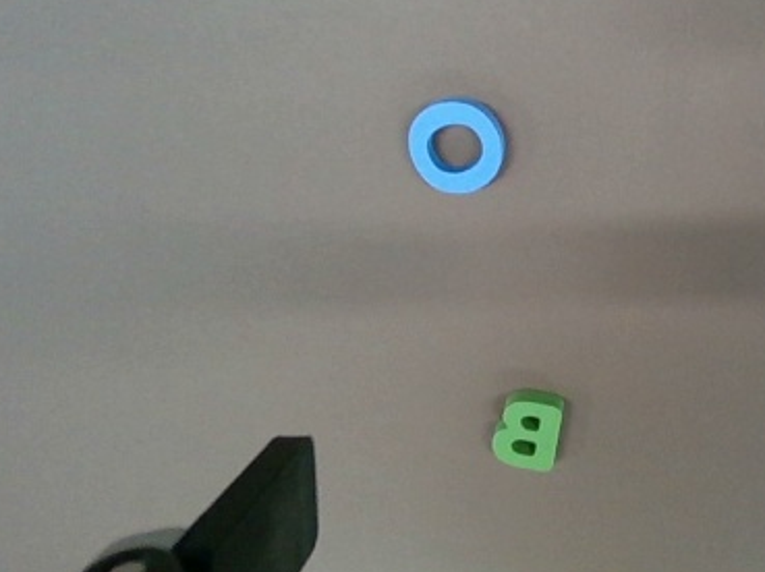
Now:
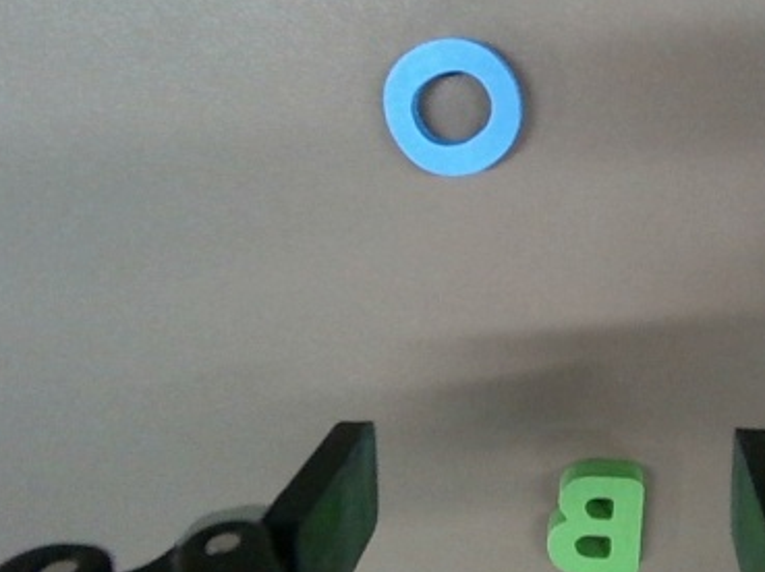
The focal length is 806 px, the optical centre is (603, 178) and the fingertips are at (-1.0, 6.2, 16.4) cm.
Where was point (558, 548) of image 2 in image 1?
[499, 445]
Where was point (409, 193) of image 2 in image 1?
[420, 199]
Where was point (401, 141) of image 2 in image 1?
[417, 166]
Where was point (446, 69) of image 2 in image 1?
[453, 122]
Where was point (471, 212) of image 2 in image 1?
[462, 217]
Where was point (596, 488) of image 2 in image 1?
[529, 409]
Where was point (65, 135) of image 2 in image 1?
[171, 136]
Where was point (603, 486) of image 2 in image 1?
[535, 409]
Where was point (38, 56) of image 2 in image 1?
[159, 76]
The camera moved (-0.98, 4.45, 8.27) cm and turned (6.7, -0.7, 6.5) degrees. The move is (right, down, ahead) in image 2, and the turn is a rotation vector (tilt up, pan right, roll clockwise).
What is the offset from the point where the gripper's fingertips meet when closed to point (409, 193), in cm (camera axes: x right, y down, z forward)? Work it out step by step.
In image 1: (420, 199)
Lens distortion: small
Without the rotation = (420, 199) rotated by (-6.7, 0.7, -6.5) degrees = (437, 314)
Disparity in y = 314 - 193 = 121 px
Pixels from centre = 314 - 178 = 136 px
Depth = (focal length * move down - pixels from centre * move ahead) / disparity = (806 * 4.45 - 136 * 8.27) / 121 = (3586.7 - 1124.72) / 121 = 2461.98 / 121 = 20.3 cm
Right of the camera = (x - centre x) * depth / focal length = (409 - 603) * 20.3 / 806 = -4.9 cm
Down from the camera = (y - centre y) * depth / focal length = (193 - 178) * 20.3 / 806 = 0.4 cm
Offset = (right, down, depth) - fingertips = (-4.9, 0.4, 20.3) - (-1.0, 6.2, 16.4) = (-3.9, -5.8, 3.9) cm
Would the fingertips close on that exact spot? no
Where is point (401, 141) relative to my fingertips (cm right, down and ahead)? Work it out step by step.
In image 1: (417, 166)
Lens distortion: small
Without the rotation = (417, 166) rotated by (-6.7, 0.7, -6.5) degrees = (431, 281)
Disparity in y = 281 - 141 = 140 px
Pixels from centre = 281 - 178 = 103 px
Depth = (focal length * move down - pixels from centre * move ahead) / disparity = (806 * 4.45 - 103 * 8.27) / 140 = (3586.7 - 851.81) / 140 = 2734.89 / 140 = 19.5 cm
Right of the camera = (x - centre x) * depth / focal length = (401 - 603) * 19.5 / 806 = -4.9 cm
Down from the camera = (y - centre y) * depth / focal length = (141 - 178) * 19.5 / 806 = -0.9 cm
Offset = (right, down, depth) - fingertips = (-4.9, -0.9, 19.5) - (-1.0, 6.2, 16.4) = (-3.9, -7.1, 3.1) cm
Would the fingertips close on that exact spot? no
